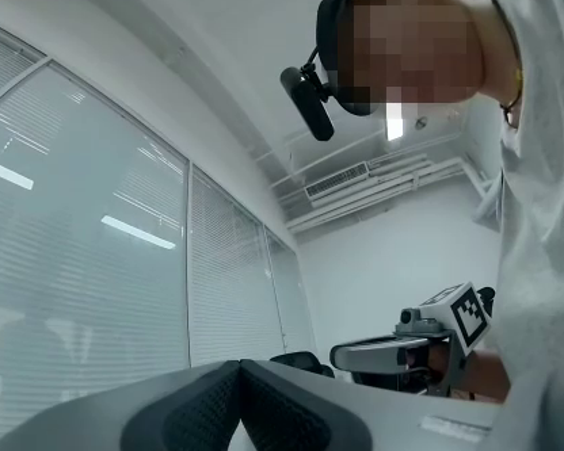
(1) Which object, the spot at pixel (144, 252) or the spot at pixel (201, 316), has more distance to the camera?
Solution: the spot at pixel (201, 316)
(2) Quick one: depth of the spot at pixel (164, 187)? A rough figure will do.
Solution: 1032 millimeters
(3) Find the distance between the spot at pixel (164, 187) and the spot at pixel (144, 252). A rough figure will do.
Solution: 446 millimeters
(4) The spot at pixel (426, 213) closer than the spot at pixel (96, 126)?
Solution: no
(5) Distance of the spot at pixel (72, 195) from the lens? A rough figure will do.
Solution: 519 millimeters
